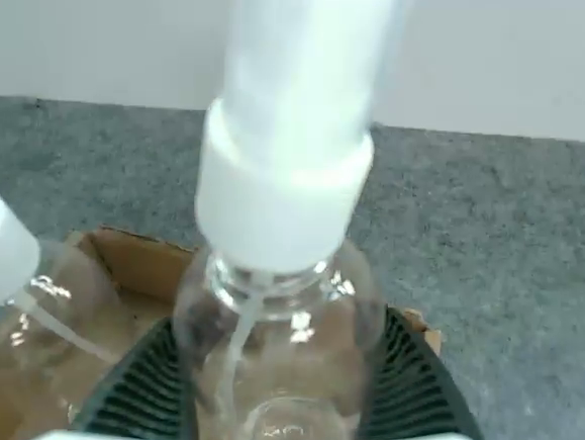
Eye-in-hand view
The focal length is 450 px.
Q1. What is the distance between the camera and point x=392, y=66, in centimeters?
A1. 26.5 centimeters or so.

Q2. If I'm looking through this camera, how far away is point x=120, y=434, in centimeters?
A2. The depth is 7.5 centimeters.

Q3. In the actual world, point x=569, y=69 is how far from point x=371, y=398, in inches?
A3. ~9.5 inches

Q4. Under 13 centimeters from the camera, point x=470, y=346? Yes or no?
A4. no

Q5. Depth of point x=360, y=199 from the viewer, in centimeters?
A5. Close to 25.8 centimeters.

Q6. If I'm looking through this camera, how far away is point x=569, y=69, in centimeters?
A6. I'd say 24.9 centimeters.

